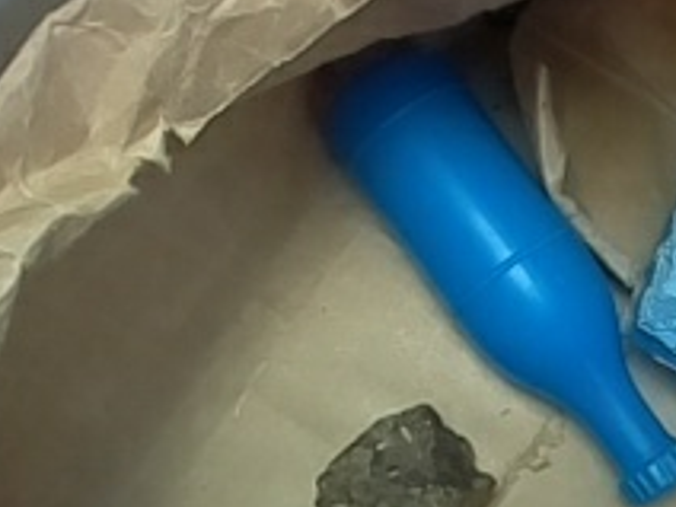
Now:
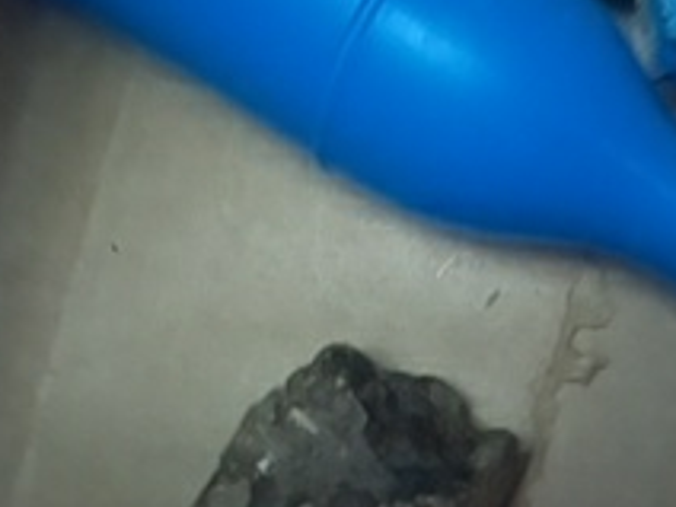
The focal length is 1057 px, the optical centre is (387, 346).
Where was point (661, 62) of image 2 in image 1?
[629, 334]
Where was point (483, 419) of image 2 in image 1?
[480, 467]
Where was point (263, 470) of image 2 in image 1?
[380, 448]
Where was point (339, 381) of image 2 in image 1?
[427, 422]
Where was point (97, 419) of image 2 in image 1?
[284, 392]
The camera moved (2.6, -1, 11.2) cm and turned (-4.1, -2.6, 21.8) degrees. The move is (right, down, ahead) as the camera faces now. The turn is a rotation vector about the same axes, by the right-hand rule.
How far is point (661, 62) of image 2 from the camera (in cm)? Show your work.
In image 1: (629, 334)
Lens distortion: small
Corrected for the turn = (629, 334) rotated by (4.1, 2.6, -21.8) degrees = (644, 160)
Disparity in y = 160 - 62 = 98 px
Pixels from centre = 160 - 346 = -186 px
Depth = (focal length · move down - pixels from centre · move ahead) / disparity = (1057 · (-1) - (-186) · 11.2) / 98 = (-1057 - (-2083.2)) / 98 = 1026.2 / 98 = 10.5 cm
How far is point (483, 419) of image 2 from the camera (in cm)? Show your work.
In image 1: (480, 467)
Lens distortion: small
Corrected for the turn = (480, 467) rotated by (4.1, 2.6, -21.8) degrees = (551, 341)
Disparity in y = 341 - 419 = -78 px
Pixels from centre = 341 - 346 = -5 px
Depth = (focal length · move down - pixels from centre · move ahead) / disparity = (1057 · (-1) - (-5) · 11.2) / (-78) = (-1057 - (-56)) / (-78) = -1001 / (-78) = 12.8 cm
